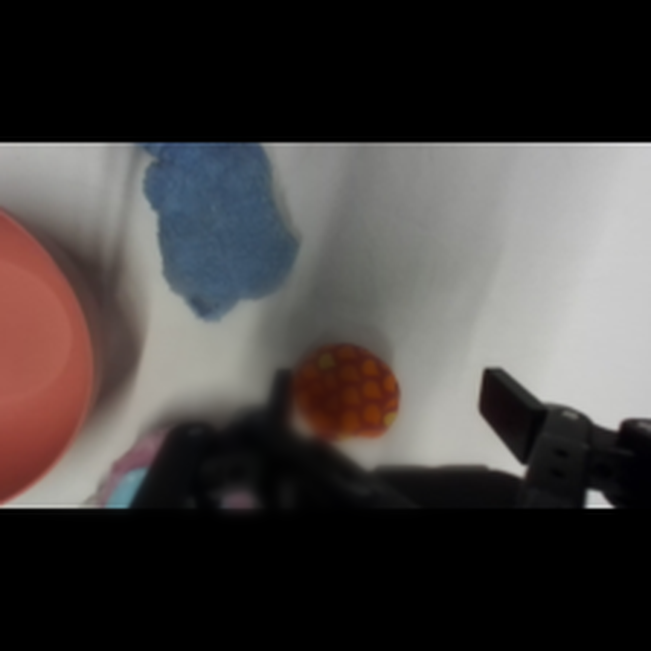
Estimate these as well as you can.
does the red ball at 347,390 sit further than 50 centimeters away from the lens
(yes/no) no
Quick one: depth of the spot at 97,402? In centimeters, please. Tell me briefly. It's about 23.5 centimeters away.
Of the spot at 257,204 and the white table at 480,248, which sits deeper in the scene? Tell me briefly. The white table at 480,248.
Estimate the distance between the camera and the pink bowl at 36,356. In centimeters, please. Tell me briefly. Somewhere near 22.1 centimeters.
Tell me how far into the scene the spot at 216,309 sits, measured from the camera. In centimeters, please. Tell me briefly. 18.7 centimeters, roughly.
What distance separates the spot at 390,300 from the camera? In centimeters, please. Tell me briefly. About 25.2 centimeters from the camera.
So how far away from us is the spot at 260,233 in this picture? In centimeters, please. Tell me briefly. I'd estimate 18.3 centimeters.
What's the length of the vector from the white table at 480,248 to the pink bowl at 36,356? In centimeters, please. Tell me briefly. About 30.6 centimeters apart.
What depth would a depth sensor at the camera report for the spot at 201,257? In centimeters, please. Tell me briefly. Its depth is about 18.0 centimeters.
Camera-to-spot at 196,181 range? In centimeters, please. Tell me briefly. About 17.6 centimeters.
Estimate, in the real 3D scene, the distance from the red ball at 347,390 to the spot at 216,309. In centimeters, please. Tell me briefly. Estimated: 8.5 centimeters.
